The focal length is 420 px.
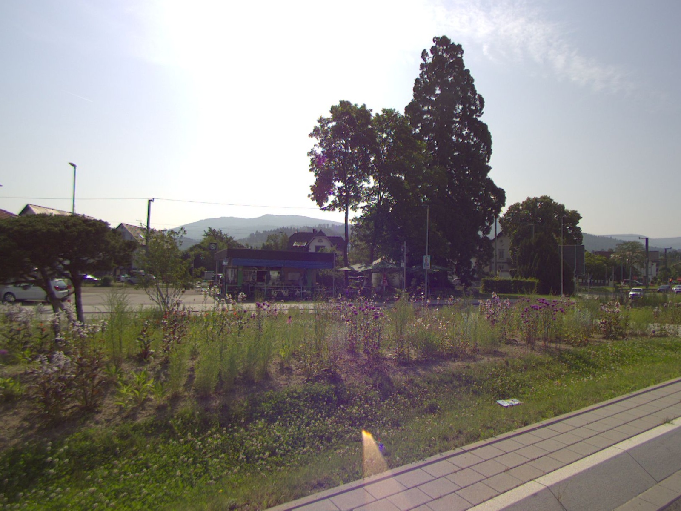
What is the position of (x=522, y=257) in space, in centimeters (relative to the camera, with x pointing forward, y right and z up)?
(5582, 2431, -30)

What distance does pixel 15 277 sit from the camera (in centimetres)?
656

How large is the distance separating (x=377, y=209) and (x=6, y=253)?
1213 inches

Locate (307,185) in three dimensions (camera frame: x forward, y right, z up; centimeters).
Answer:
(3908, -301, 622)

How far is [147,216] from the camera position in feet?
166

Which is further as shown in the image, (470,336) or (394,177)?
(394,177)

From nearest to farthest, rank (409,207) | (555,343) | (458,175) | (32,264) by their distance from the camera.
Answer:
(32,264)
(555,343)
(409,207)
(458,175)

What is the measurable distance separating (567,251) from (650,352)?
5715 centimetres

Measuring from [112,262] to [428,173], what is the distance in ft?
108

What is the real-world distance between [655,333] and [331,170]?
29880 mm

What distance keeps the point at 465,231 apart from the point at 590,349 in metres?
41.8

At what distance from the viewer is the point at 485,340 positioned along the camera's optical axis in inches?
272

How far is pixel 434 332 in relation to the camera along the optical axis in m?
6.97

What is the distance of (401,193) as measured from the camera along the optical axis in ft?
115

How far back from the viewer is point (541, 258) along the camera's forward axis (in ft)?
177

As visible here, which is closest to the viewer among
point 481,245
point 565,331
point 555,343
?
point 555,343

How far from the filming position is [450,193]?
45.7 metres

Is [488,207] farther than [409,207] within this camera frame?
Yes

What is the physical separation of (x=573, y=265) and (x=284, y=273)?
142 ft

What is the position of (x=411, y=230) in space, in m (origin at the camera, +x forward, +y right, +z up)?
(34.10, 5.80, 1.97)

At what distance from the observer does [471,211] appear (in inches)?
1826

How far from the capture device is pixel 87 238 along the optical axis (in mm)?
6782
